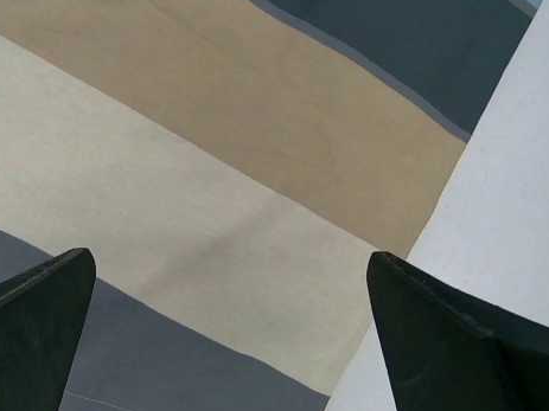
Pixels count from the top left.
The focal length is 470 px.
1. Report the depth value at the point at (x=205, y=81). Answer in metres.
~0.304 meters
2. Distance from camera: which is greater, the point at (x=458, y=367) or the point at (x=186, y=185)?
the point at (x=186, y=185)
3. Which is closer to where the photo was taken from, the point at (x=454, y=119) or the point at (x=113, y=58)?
the point at (x=113, y=58)
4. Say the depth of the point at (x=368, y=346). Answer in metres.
~0.358 meters
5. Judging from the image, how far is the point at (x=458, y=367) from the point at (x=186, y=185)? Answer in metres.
~0.245 meters
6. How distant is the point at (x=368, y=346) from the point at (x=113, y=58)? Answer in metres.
~0.276 meters
